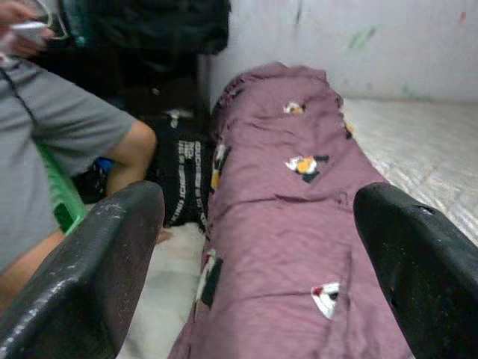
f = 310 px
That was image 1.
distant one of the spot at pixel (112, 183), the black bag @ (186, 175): the black bag @ (186, 175)
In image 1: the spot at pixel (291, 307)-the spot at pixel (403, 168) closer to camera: the spot at pixel (291, 307)
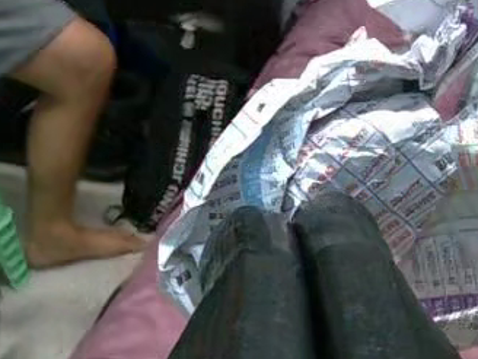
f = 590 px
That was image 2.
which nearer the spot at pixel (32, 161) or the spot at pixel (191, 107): the spot at pixel (32, 161)
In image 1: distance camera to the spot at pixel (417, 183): 855 millimetres
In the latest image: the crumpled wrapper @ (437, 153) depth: 127 millimetres
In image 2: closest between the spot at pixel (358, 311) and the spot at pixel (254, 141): the spot at pixel (358, 311)
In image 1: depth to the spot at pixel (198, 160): 1213 millimetres
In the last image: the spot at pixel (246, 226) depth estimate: 86 millimetres
